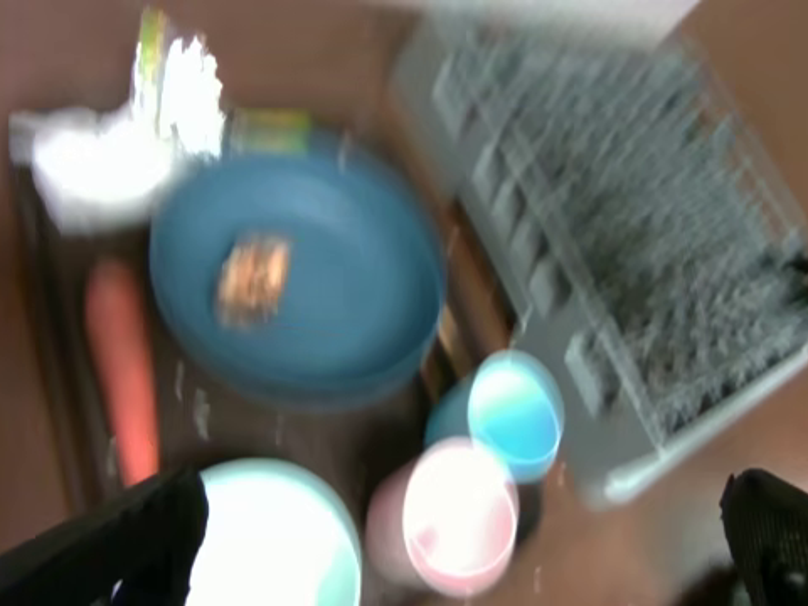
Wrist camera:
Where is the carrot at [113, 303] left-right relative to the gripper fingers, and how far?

Close to 21.2 cm to the left.

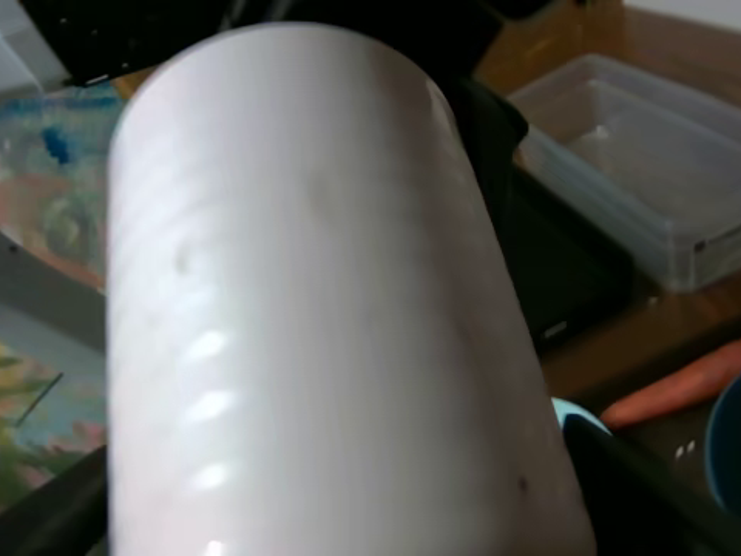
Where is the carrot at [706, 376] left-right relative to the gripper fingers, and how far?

Close to 25.0 cm to the right.

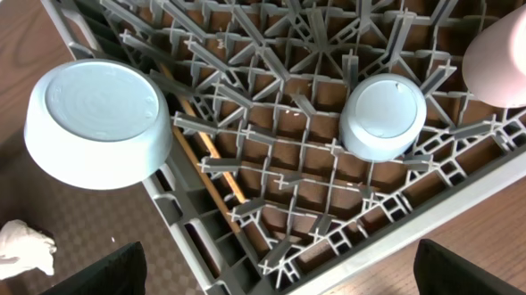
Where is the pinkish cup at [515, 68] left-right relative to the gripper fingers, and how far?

Close to 14.7 cm to the right.

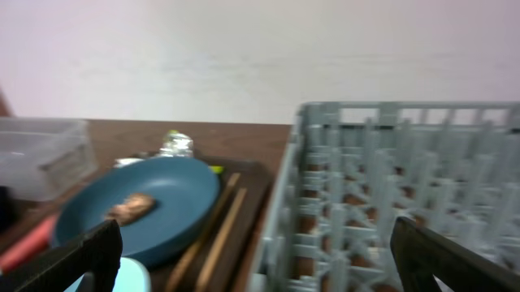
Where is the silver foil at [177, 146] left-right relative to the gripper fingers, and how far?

Close to 15.4 cm to the left.

